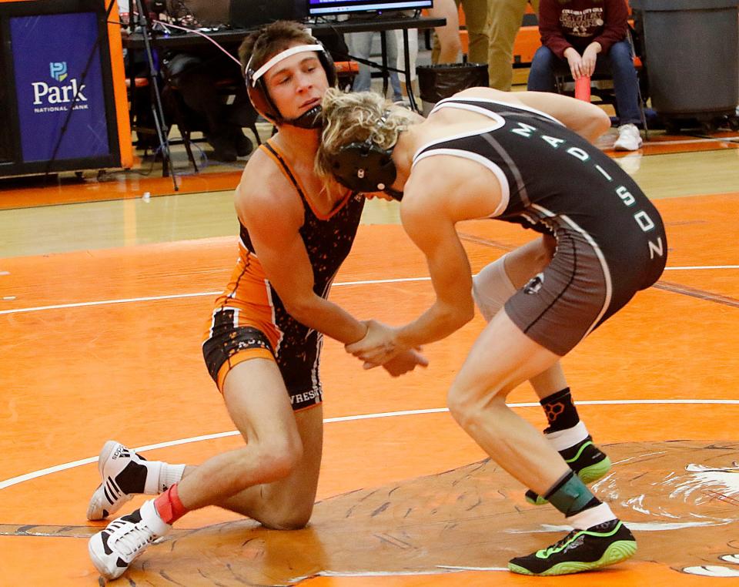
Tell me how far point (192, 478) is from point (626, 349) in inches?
141

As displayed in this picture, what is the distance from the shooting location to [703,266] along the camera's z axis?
11602 mm

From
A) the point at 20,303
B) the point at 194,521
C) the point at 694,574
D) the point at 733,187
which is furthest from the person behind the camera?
the point at 733,187

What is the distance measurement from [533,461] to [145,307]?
588cm

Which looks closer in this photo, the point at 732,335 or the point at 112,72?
the point at 732,335

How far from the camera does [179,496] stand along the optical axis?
19.4ft

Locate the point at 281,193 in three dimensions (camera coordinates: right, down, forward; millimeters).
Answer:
(-231, -261, 6129)

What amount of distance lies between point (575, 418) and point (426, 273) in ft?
18.8

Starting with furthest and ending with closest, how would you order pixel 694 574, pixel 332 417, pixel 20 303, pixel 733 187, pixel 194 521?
pixel 733 187
pixel 20 303
pixel 332 417
pixel 194 521
pixel 694 574

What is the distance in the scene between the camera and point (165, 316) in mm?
10742

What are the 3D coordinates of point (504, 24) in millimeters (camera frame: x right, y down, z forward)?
(1214, -2418, 21016)

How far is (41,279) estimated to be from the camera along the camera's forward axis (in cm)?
1255

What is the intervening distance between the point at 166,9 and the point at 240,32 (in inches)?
29.6

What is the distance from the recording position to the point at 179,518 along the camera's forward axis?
19.8ft

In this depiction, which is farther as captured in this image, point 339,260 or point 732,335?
point 732,335

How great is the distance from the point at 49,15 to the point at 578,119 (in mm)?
11655

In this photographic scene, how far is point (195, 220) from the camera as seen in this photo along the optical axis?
50.1 ft

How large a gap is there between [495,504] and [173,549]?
3.05ft

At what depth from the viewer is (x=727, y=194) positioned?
1520 centimetres

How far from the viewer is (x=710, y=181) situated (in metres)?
16.3

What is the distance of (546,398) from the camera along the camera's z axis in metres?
6.28

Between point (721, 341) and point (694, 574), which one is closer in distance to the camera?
point (694, 574)

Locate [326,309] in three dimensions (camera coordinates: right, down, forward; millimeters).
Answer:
(-117, 43, 6309)
